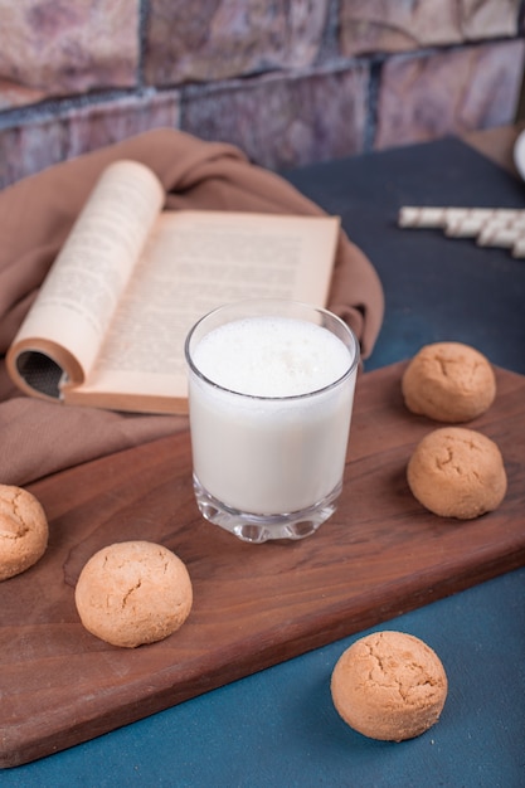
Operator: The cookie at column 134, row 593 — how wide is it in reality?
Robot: The cookie at column 134, row 593: about 4.9 cm.
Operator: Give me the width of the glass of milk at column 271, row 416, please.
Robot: Maybe 7.1 cm.
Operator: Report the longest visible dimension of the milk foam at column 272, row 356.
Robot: About 7.0 cm, I think.
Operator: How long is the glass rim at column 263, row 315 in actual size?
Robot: 7.7 cm, roughly.
